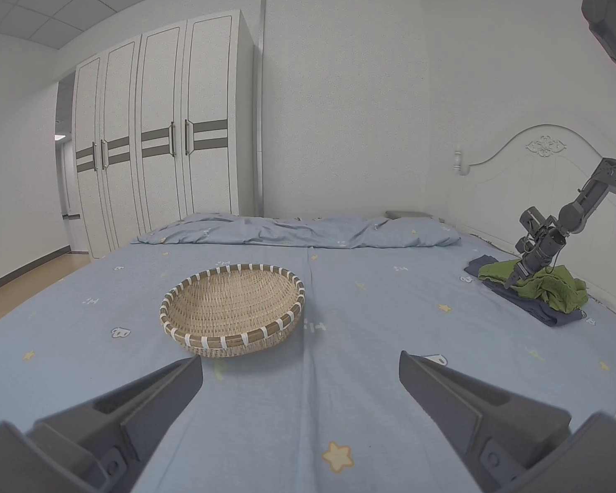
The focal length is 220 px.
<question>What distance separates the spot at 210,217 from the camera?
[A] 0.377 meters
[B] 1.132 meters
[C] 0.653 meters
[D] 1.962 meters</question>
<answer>B</answer>
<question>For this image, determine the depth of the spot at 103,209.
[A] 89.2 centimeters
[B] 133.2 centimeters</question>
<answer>B</answer>
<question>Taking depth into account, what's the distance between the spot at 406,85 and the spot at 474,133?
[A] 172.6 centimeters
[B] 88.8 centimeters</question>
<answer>B</answer>
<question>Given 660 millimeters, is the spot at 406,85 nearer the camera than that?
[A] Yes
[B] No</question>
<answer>B</answer>
